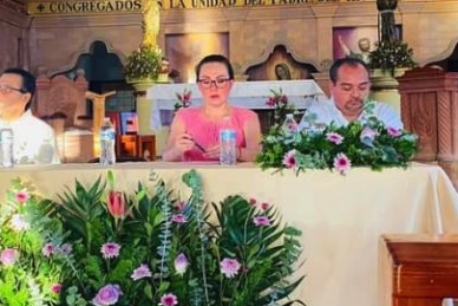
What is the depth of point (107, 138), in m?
4.020
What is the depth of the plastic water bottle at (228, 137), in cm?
383.6
